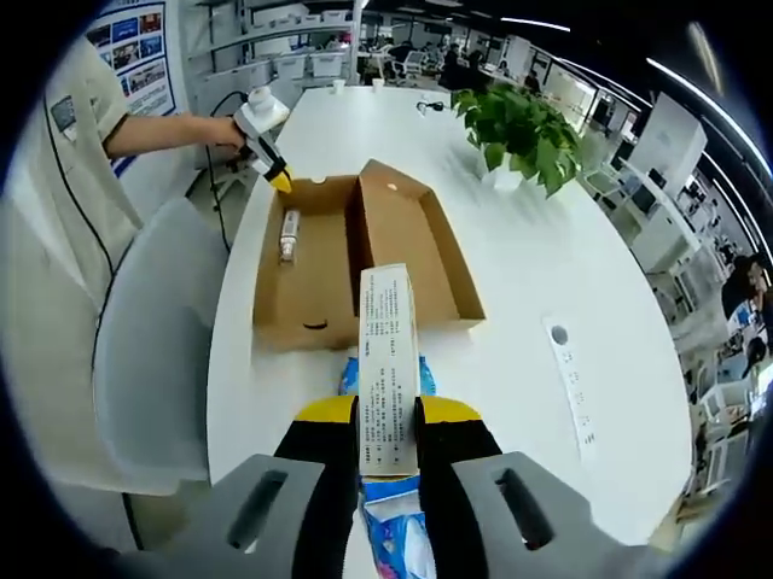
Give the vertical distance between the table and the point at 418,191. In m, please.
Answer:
About 0.047 meters
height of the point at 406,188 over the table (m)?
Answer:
About 0.055 meters
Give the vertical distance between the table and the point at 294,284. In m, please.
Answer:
About 0.000 meters
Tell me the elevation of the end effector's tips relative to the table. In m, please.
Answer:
About 0.209 meters
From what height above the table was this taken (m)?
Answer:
About 0.344 meters
